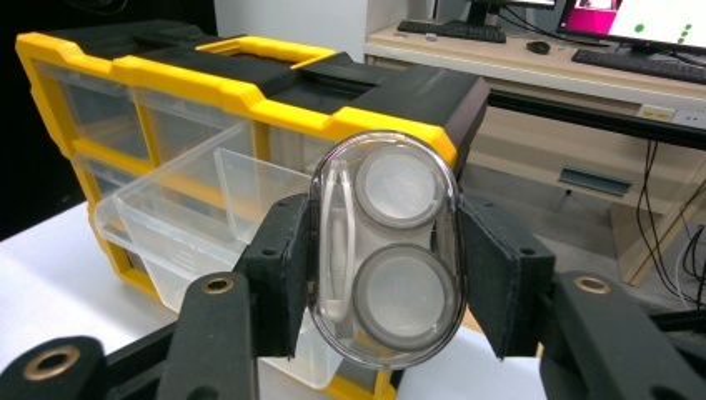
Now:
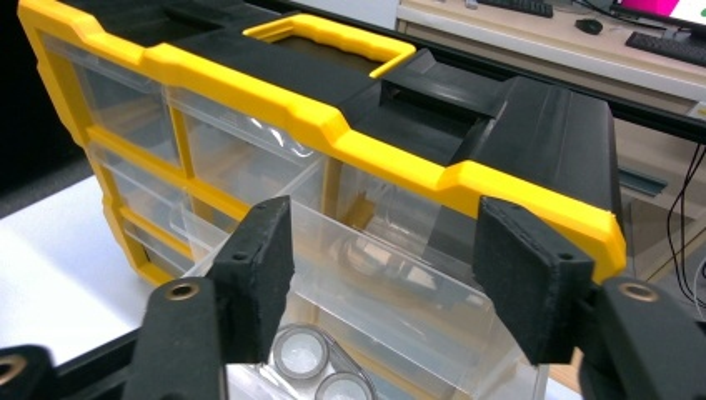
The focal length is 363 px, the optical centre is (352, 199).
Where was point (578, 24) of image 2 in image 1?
[528, 46]
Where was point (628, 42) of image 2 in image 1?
[573, 58]
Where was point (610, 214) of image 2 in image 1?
[439, 128]
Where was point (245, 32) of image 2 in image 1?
[197, 48]
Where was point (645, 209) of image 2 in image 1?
[623, 212]
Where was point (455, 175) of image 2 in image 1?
[333, 115]
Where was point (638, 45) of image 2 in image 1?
[583, 60]
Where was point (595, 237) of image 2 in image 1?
[424, 140]
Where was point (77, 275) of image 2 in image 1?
[66, 286]
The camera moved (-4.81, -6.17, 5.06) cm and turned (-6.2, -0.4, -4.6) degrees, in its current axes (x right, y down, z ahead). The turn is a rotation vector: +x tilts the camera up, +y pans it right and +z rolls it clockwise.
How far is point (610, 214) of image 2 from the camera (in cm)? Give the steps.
In image 1: (439, 128)
Lens distortion: small
Without the rotation = (439, 128) rotated by (6.2, 0.4, 4.6) degrees = (451, 94)
Parallax in x = 451 − 610 = -159 px
Pixels from centre = 451 − 352 = 99 px
Depth = (focal length × move right − pixels from centre × move ahead) ÷ parallax = (363 × (-4.81) − 99 × 5.06) ÷ (-159) = (-1746.03 − 500.94) ÷ (-159) = -2246.97 ÷ (-159) = 14.1 cm
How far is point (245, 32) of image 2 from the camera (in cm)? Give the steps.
In image 1: (197, 48)
Lens distortion: small
Without the rotation = (197, 48) rotated by (6.2, 0.4, 4.6) degrees = (206, -13)
Parallax in y = -13 − 32 = -45 px
Pixels from centre = -13 − 199 = -212 px
Depth = (focal length × move down − pixels from centre × move ahead) ÷ parallax = (363 × (-6.17) − (-212) × 5.06) ÷ (-45) = (-2239.71 − (-1072.72)) ÷ (-45) = -1166.99 ÷ (-45) = 25.9 cm
